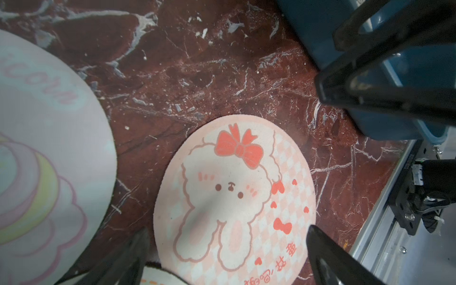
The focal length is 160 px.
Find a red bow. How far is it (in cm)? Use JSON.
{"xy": [226, 144], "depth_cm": 15.9}
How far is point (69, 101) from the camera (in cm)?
11.5
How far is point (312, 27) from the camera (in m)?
0.190
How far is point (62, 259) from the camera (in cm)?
10.5
